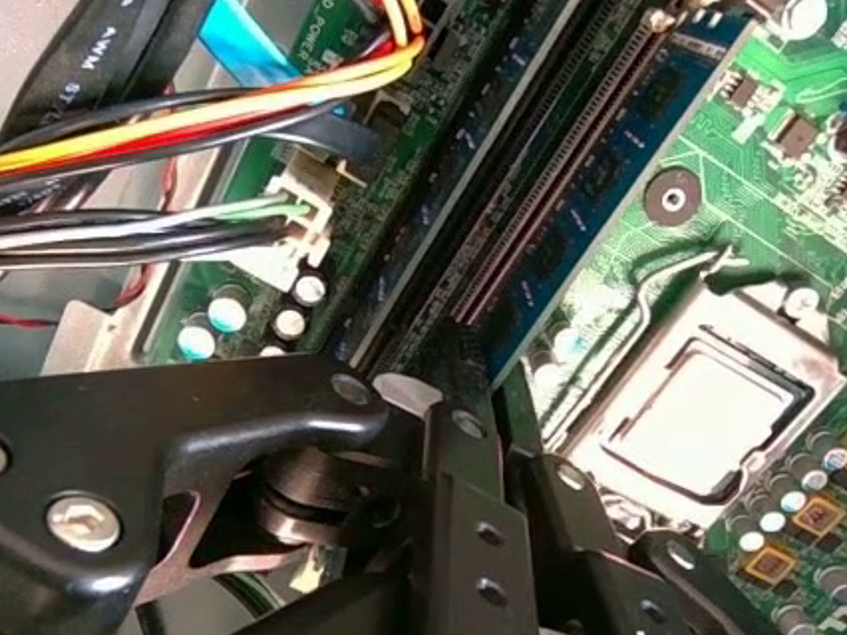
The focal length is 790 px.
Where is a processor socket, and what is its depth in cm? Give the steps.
Position in the image: (728, 381)
Edge pixels: (619, 493), (786, 319)
Size in pixels = sqrt((786 - 619)**2 + (493 - 319)**2) = 241 px
Physical size ~ 5.5 cm
Depth = focal length * physical size / size in pixels = 790 * 5.5 / 241 = 18.0 cm
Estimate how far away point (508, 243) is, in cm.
15.9
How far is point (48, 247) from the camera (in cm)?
11.2
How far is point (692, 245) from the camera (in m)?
0.166
